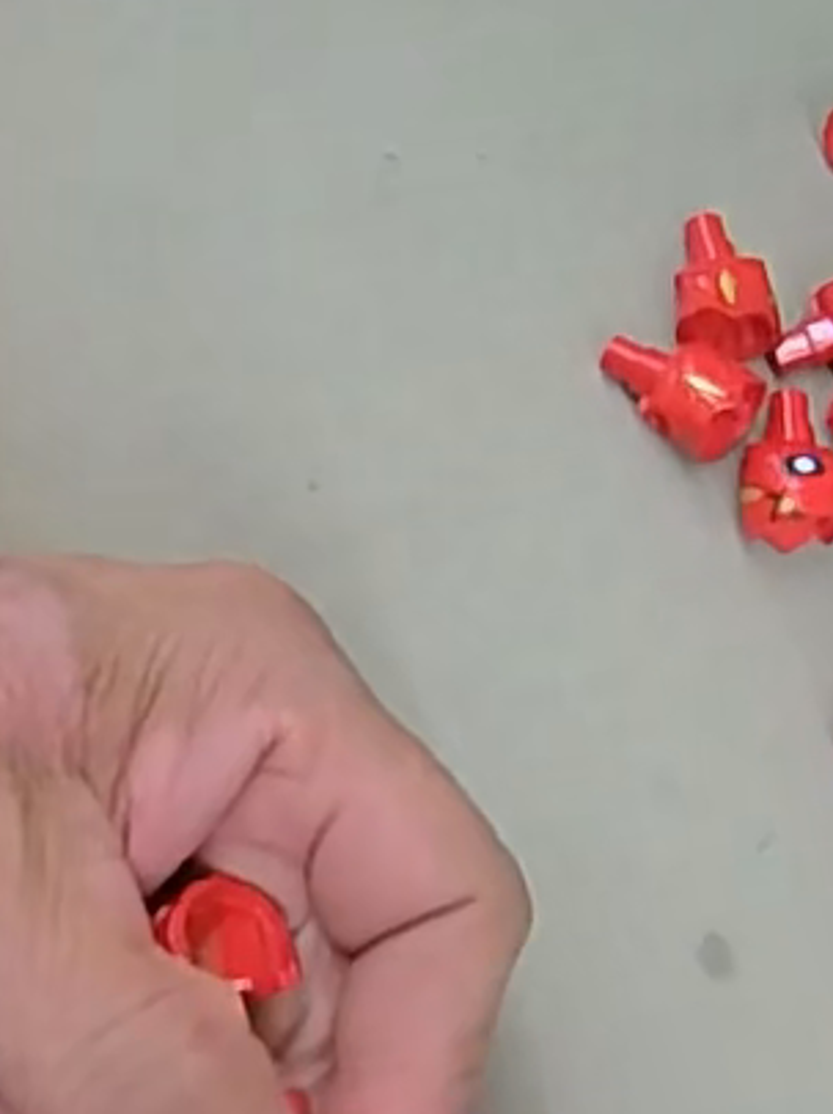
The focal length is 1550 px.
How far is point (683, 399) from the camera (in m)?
0.251
